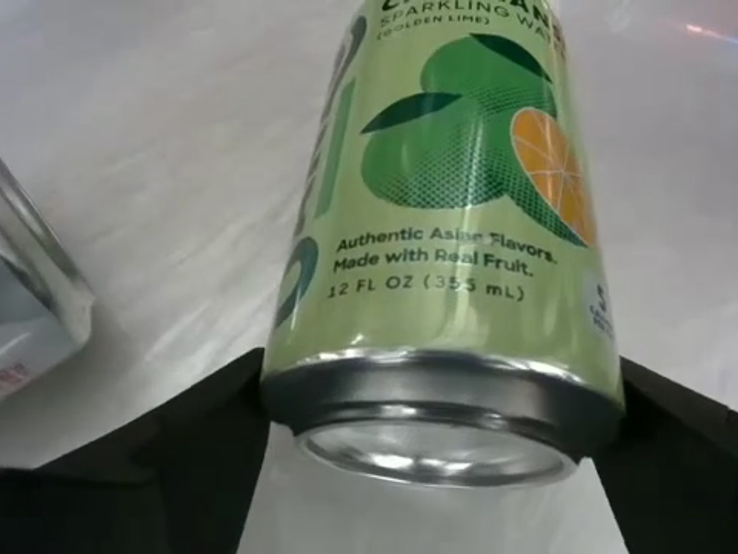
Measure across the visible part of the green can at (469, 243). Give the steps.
True size ≈ 5.0 cm
Edges: (294, 243), (597, 243)
Size in the image = 597 - 294 = 303 px
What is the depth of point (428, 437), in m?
0.077
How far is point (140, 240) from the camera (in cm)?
14.4
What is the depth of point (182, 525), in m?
0.065
